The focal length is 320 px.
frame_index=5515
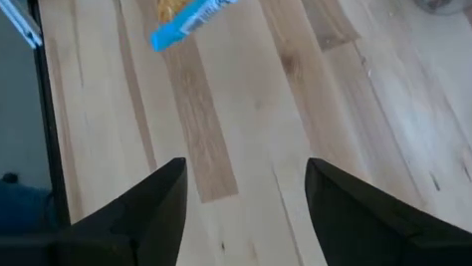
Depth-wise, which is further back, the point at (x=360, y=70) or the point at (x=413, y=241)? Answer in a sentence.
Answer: I think the point at (x=360, y=70).
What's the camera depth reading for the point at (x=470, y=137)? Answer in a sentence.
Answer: It's roughly 30.0 cm from the lens.
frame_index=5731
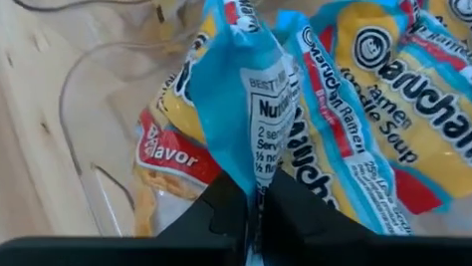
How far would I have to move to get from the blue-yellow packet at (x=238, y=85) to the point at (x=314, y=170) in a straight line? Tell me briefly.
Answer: Somewhere around 8.3 cm.
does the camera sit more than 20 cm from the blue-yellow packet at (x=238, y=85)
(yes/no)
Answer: no
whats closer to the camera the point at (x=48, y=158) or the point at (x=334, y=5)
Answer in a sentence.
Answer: Pretty sure it's the point at (x=334, y=5).
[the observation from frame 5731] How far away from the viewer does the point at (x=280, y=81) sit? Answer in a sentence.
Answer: The camera is 8.4 cm from the point at (x=280, y=81).
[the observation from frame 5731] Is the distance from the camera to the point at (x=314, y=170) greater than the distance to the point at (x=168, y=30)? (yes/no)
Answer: no
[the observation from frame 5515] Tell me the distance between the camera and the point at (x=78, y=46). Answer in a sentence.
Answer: Its depth is about 44.4 cm.
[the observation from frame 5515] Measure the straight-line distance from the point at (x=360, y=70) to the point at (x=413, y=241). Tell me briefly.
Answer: About 30.3 cm.
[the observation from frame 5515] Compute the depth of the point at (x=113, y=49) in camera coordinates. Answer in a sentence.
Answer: I'd estimate 42.5 cm.
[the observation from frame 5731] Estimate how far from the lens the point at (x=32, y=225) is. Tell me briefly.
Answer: 23.3 cm.
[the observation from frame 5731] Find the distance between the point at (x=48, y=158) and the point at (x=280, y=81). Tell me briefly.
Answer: roughly 23.3 cm
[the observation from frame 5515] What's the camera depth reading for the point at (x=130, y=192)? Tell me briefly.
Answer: 7.7 cm from the camera.
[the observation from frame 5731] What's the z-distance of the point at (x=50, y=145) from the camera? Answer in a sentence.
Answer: It's roughly 25.1 cm from the lens.
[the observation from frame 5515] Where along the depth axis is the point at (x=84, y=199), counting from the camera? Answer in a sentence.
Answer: I'd estimate 40.8 cm.
